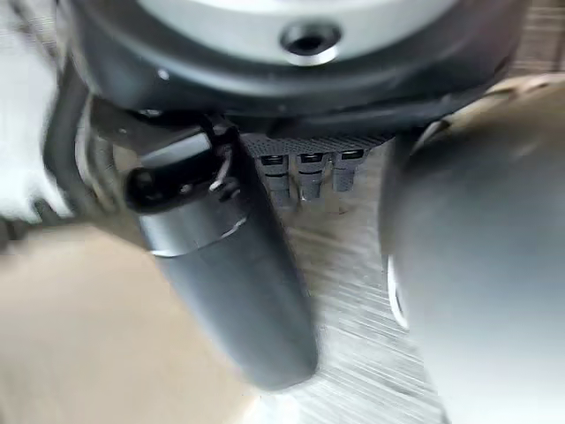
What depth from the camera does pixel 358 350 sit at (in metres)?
0.63

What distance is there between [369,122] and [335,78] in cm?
1.5

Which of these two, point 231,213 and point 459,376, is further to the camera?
point 459,376

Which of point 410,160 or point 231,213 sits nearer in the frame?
point 231,213

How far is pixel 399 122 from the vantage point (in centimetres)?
6.1

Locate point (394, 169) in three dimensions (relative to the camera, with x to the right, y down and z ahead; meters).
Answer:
(0.051, -0.024, 0.120)

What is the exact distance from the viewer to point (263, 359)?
0.09 m

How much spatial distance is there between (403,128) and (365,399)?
2.464 feet

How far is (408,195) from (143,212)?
5.78 inches

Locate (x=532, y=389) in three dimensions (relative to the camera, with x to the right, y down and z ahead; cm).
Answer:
(7.1, 4.7, 7.3)

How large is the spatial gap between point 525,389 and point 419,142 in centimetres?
9.0

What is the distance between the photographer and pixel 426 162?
15.6 cm

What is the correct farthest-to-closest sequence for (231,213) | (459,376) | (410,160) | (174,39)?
(410,160) > (459,376) > (231,213) > (174,39)

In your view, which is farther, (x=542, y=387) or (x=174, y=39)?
(x=542, y=387)

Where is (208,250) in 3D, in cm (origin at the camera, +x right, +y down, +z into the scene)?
(-1.9, 0.7, 6.8)

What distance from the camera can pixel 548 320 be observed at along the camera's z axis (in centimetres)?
7.1

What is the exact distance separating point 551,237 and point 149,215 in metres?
0.14

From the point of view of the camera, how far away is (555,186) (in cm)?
10.5

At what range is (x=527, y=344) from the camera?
74 mm

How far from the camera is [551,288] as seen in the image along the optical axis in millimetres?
97

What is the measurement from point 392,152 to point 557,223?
0.226 ft

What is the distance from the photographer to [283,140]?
0.08 m

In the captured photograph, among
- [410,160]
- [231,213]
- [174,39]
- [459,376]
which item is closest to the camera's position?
[174,39]
